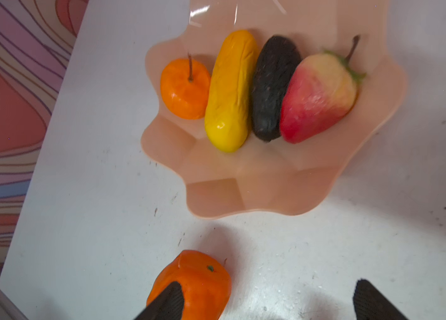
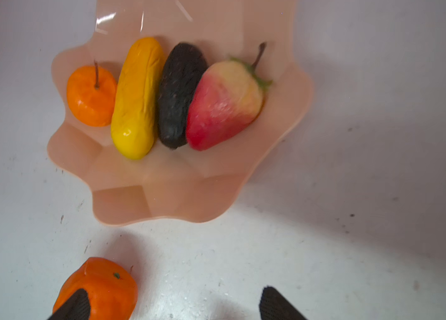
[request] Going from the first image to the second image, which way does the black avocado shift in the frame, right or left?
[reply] Left
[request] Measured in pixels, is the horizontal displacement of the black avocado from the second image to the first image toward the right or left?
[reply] Right
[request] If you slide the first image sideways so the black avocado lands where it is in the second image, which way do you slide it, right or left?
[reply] Left
